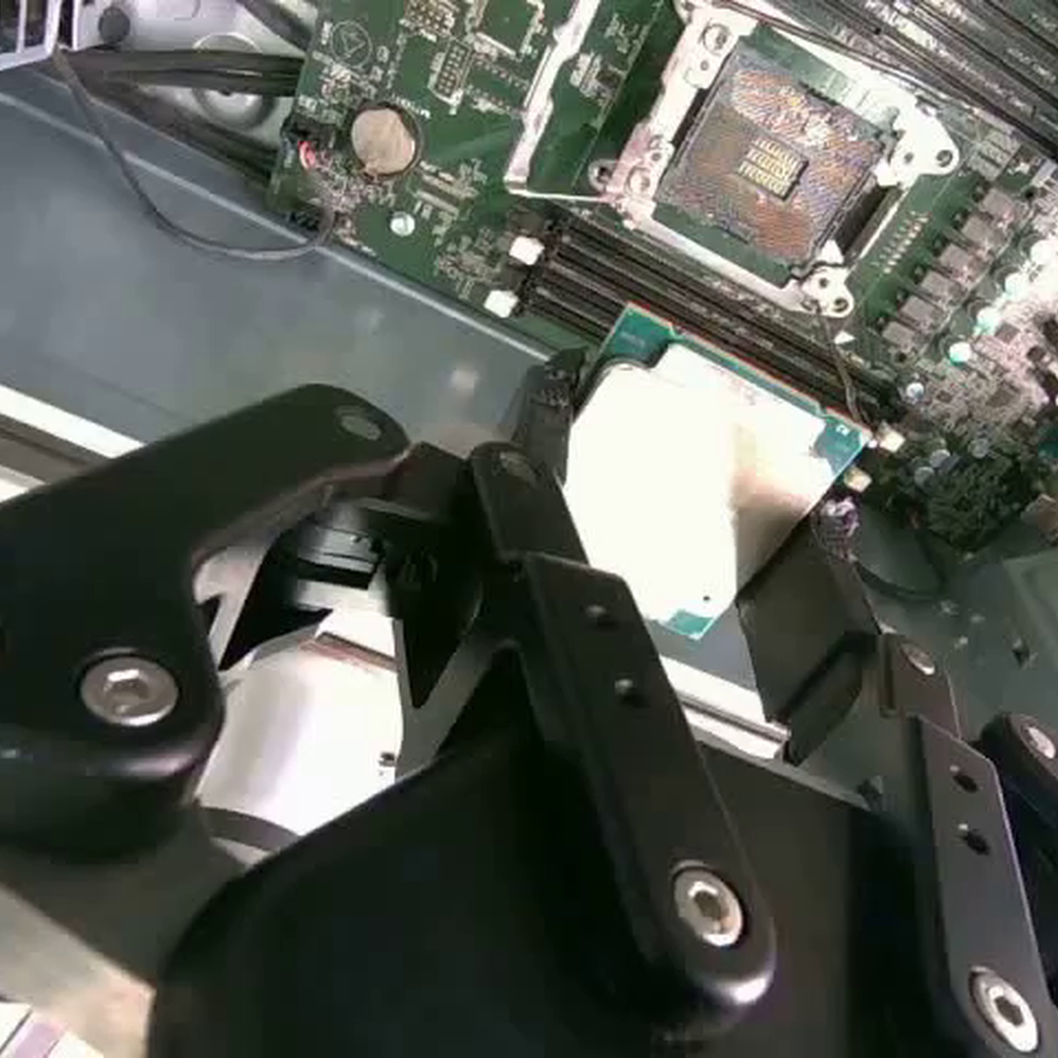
To grasp the coin battery, the gripper must open about 2 cm.
Depth comparison of the cpu and the coin battery: the farther is the coin battery.
The distance of the coin battery near (x=378, y=137) from the cpu near (x=715, y=452) is about 19 cm.
